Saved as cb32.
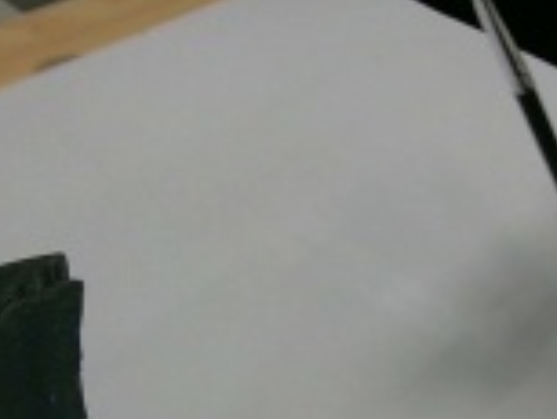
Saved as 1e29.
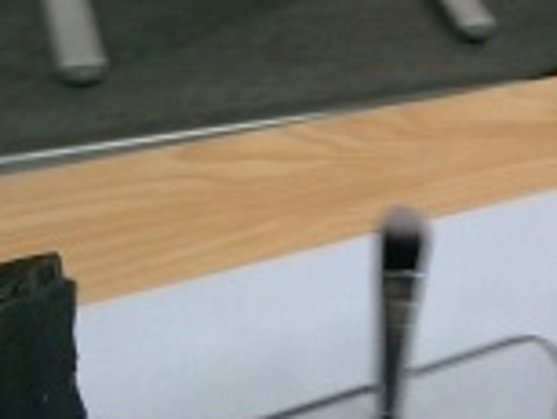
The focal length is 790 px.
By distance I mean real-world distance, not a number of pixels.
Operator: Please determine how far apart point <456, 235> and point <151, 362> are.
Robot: 0.142m
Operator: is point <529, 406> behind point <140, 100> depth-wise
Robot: no
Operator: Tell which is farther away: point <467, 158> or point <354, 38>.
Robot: point <354, 38>
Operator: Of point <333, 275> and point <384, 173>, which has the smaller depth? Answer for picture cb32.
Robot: point <333, 275>
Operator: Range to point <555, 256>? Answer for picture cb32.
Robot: 0.430m
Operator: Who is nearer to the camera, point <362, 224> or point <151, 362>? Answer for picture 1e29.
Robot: point <151, 362>
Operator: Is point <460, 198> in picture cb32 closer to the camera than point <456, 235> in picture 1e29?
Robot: no
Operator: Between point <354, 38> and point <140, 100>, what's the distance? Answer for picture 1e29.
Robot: 0.427m
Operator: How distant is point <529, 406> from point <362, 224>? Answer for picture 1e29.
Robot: 0.189m
